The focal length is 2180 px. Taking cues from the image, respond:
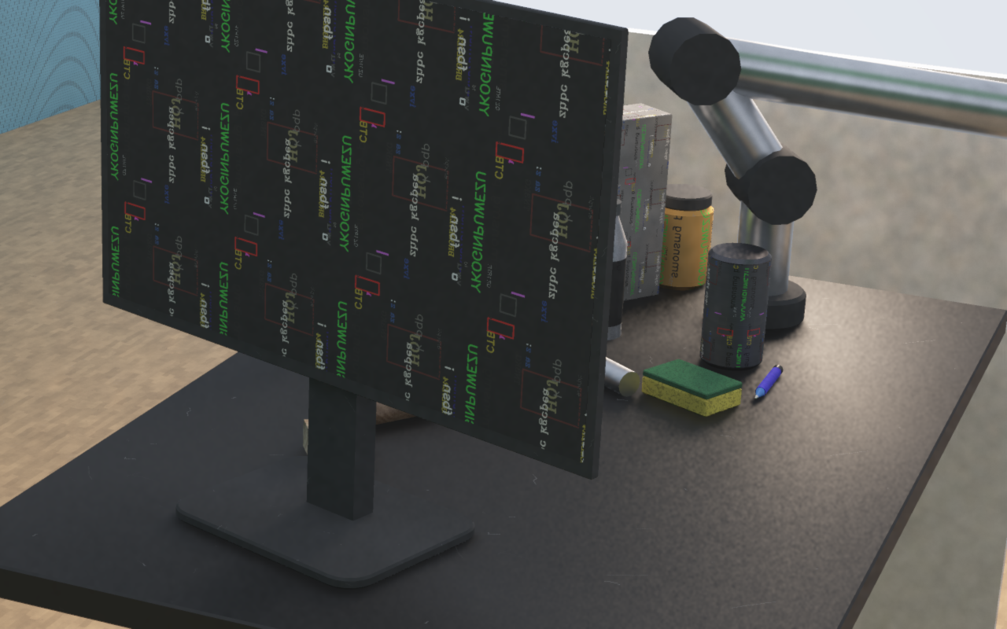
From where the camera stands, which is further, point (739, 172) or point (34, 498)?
point (739, 172)

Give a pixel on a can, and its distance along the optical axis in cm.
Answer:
(735, 306), 224.8 cm

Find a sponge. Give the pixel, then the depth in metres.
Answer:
(691, 388), 2.150 metres

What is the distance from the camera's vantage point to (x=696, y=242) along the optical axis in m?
2.499

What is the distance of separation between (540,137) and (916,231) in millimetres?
1262

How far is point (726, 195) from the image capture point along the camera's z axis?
284.8 cm

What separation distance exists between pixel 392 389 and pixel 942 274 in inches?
47.28

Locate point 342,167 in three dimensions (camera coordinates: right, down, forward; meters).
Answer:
(-0.129, -0.118, 1.750)

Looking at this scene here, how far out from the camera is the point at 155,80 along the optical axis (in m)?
1.871

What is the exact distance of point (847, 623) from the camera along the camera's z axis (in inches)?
69.39

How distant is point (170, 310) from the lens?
192.7 cm

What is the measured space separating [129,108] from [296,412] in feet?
1.197

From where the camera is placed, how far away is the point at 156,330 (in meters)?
5.016

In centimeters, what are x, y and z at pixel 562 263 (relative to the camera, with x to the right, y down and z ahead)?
(4.4, -3.8, 162.5)

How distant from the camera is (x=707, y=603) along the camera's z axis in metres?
1.758

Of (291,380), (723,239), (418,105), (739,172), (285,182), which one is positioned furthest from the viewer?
(723,239)

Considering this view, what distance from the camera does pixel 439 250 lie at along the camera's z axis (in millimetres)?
1702

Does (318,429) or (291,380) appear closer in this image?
(318,429)

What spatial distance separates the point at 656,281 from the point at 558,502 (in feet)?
2.000
